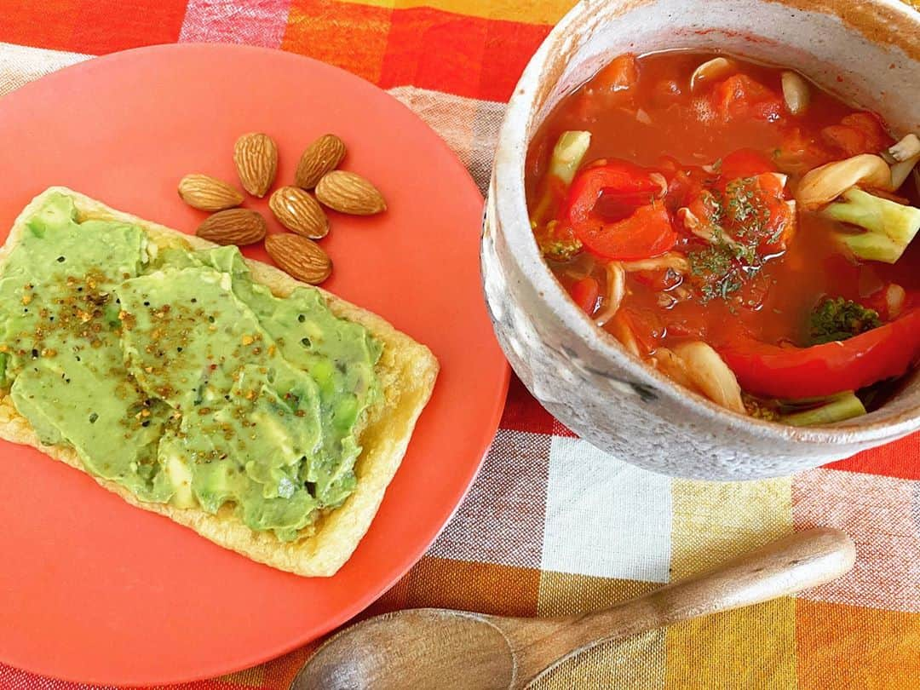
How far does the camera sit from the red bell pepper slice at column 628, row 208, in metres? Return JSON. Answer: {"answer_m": 0.295}
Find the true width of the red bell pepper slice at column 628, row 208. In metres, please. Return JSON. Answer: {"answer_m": 0.027}
